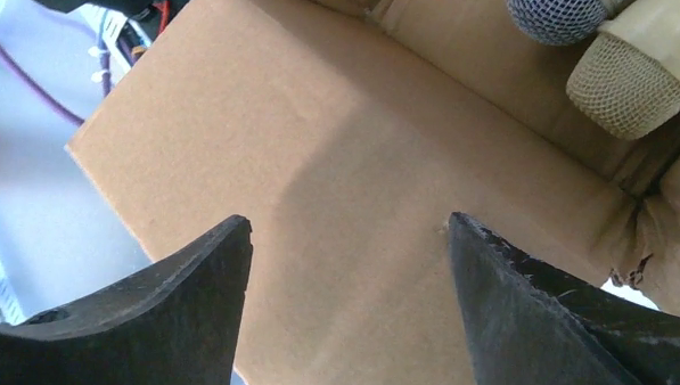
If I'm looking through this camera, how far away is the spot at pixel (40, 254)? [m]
0.569
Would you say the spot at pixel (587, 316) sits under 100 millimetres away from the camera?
yes
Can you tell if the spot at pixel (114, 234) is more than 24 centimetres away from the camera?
yes
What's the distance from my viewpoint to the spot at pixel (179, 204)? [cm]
19.1
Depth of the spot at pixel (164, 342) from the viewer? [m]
0.082
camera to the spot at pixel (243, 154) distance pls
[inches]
7.4
